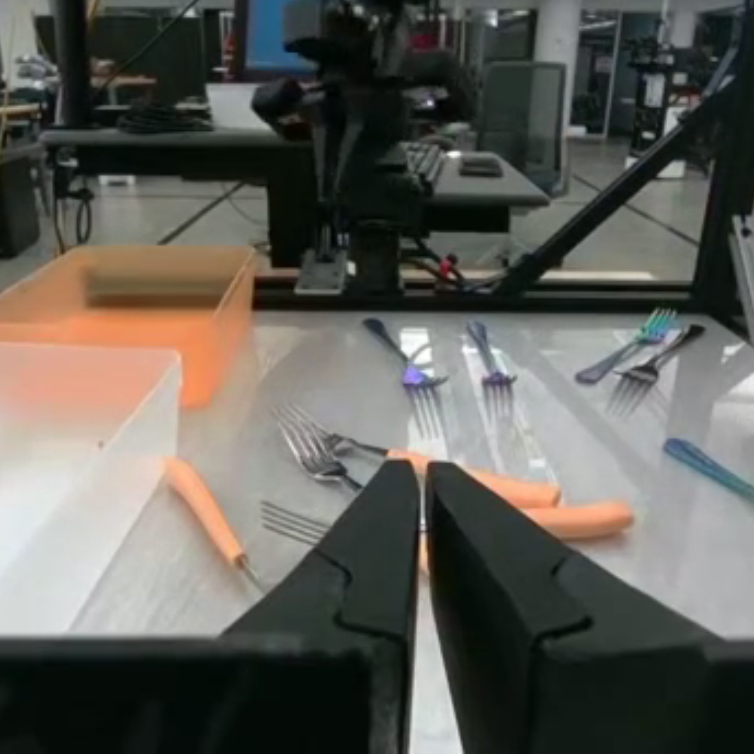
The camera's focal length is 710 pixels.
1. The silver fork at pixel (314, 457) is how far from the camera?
19.0in.
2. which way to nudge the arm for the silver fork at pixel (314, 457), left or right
Left.
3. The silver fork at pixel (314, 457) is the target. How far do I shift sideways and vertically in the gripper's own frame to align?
1.6in left, 6.6in down.
